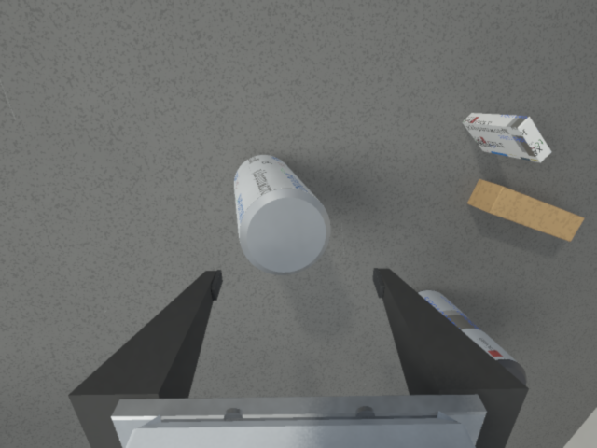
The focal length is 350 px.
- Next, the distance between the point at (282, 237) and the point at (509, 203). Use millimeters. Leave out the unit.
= 257
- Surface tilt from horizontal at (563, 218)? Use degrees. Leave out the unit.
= 0
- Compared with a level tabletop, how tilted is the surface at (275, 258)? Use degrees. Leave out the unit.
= 0
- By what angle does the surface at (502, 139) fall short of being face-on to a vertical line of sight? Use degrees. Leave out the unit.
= 90
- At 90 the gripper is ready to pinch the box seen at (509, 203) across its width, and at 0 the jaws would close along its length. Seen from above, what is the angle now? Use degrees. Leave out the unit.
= 21
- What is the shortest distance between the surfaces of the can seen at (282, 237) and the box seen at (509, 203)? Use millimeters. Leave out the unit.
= 189
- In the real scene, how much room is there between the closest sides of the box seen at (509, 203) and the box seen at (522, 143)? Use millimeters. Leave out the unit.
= 28
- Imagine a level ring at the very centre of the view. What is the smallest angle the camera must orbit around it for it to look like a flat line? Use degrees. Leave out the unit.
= 68
